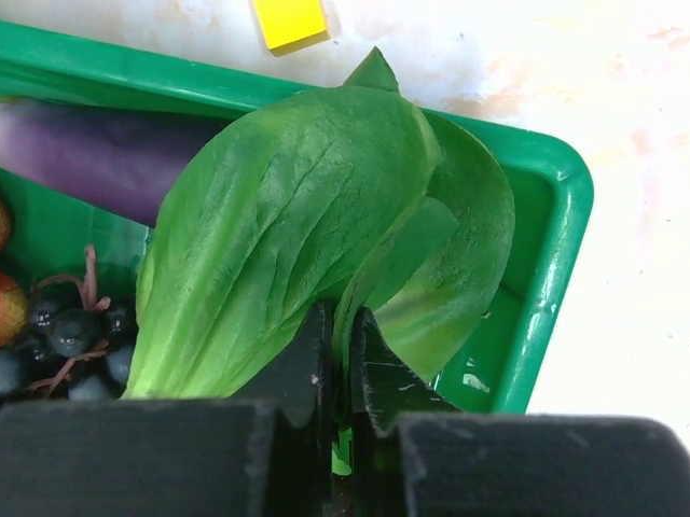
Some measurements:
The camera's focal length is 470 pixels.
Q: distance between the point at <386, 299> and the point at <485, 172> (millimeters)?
45mm

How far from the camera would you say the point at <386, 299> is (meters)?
0.129m

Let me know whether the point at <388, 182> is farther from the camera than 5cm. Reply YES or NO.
YES

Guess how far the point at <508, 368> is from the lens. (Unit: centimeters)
14.9cm

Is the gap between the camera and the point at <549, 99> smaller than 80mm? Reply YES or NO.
NO

